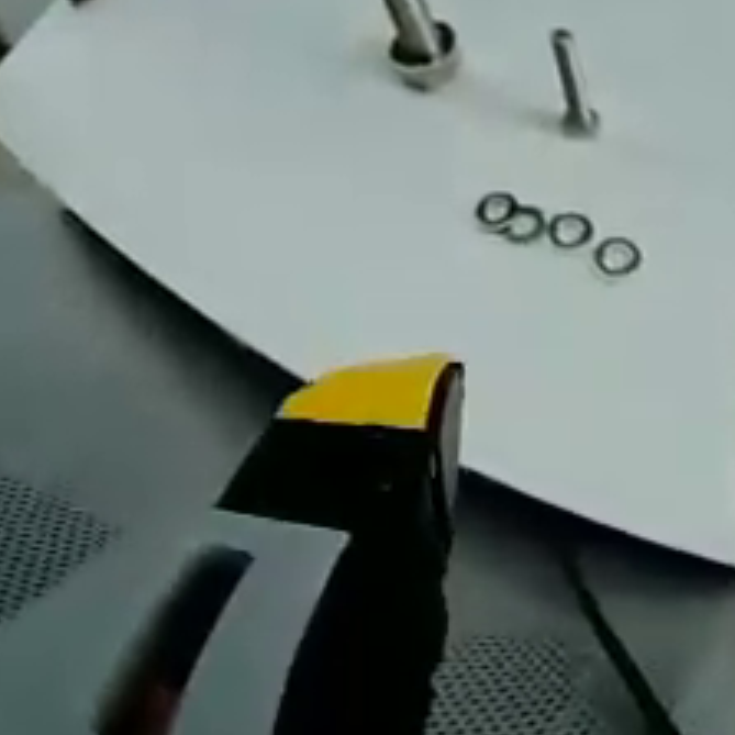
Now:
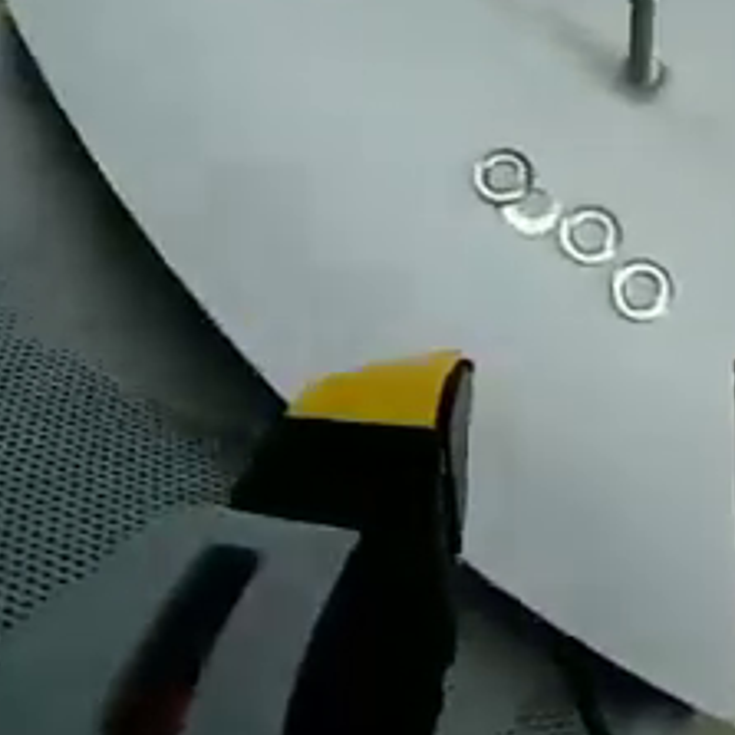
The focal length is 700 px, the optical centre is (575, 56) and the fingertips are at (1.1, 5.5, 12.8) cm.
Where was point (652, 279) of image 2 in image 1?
[623, 250]
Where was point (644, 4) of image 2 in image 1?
[566, 56]
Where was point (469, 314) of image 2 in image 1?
[489, 309]
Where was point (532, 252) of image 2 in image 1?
[526, 254]
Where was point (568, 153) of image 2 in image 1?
[541, 184]
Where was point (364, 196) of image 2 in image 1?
[391, 251]
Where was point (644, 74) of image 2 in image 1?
[582, 118]
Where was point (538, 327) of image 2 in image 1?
[539, 302]
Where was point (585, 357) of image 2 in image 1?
[579, 315]
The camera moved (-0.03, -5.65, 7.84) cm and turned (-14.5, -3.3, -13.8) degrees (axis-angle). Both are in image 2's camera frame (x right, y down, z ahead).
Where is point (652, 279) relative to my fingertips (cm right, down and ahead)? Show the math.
Same point in image 1: (623, 250)
Lens distortion: small
Corrected for the turn = (623, 250) rotated by (14.5, 3.3, 13.8) degrees = (636, 80)
Disparity in y = 80 - 279 = -199 px
Pixels from centre = 80 - 56 = 24 px
Depth = (focal length * move down - pixels from centre * move ahead) / disparity = (700 * (-5.65) - 24 * 7.84) / (-199) = (-3955 - 188.16) / (-199) = -4143.16 / (-199) = 20.8 cm
Right of the camera ~ 2.4 cm
Down from the camera ~ 7.0 cm
Offset = (right, down, depth) - fingertips = (2.4, 7.0, 20.8) - (1.1, 5.5, 12.8) = (1.3, 1.5, 8.0) cm
Between the fingers? no
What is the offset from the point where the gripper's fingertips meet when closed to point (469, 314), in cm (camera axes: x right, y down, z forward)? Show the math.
Same point in image 1: (489, 309)
Lens distortion: large, but it mostly cancels out here
Corrected for the turn = (489, 309) rotated by (14.5, 3.3, 13.8) degrees = (499, 101)
Disparity in y = 101 - 314 = -213 px
Pixels from centre = 101 - 56 = 45 px
Depth = (focal length * move down - pixels from centre * move ahead) / disparity = (700 * (-5.65) - 45 * 7.84) / (-213) = (-3955 - 352.8) / (-213) = -4307.8 / (-213) = 20.2 cm
Right of the camera ~ -3.2 cm
Down from the camera ~ 7.9 cm
Offset = (right, down, depth) - fingertips = (-3.2, 7.9, 20.2) - (1.1, 5.5, 12.8) = (-4.3, 2.4, 7.4) cm
Between the fingers? no
